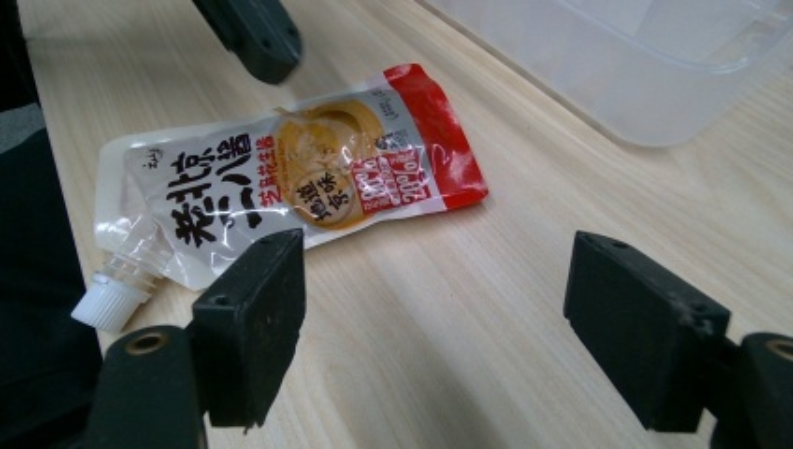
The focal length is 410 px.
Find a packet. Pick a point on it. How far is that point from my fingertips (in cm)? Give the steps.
Where the fingertips would meet: pixel (428, 248), depth ≈ 11.2 cm
Packet: pixel (354, 161), depth ≈ 17.1 cm
Ahead = object depth - fingertip depth = 17.1 - 11.2 = 5.9 cm
Right of the fingertips ≈ -2.6 cm
Down from the fingertips ≈ -3.3 cm
Distance = sqrt(ahead^2 + right^2 + down^2) = sqrt(5.9^2 + (-2.6)^2 + (-3.3)^2) = 7.2 cm
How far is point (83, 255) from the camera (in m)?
0.183
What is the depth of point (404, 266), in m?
0.164
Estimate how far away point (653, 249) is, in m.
0.158
